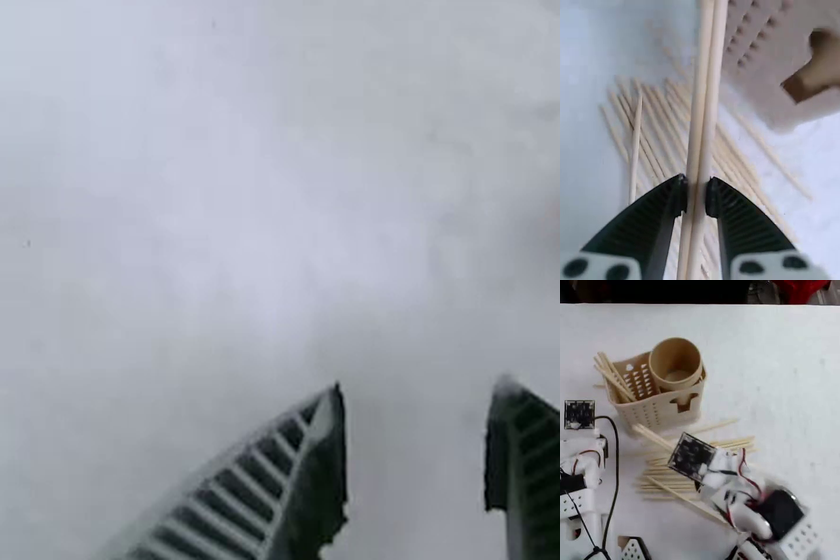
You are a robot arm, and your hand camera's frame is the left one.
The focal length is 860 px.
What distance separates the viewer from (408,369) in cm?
18.0

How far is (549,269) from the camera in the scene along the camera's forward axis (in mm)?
178

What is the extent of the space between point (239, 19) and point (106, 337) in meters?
0.08

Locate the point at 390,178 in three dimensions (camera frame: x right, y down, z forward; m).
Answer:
(0.024, -0.022, 0.188)

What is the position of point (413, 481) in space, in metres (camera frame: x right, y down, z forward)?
(0.027, 0.041, 0.174)

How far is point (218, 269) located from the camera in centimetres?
19.2

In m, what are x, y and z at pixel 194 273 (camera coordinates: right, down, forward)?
(-0.019, -0.002, 0.193)

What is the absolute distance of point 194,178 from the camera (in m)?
0.20

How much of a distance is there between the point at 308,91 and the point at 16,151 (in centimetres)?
7.0

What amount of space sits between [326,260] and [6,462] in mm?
81

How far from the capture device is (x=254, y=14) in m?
0.20

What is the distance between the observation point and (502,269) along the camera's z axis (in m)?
0.18

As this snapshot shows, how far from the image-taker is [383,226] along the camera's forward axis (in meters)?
0.19

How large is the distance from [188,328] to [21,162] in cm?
5.8

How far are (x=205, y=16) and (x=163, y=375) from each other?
85 millimetres

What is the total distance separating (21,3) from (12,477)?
0.11 m

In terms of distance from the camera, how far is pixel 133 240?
0.20 meters

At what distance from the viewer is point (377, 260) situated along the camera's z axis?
18.6cm
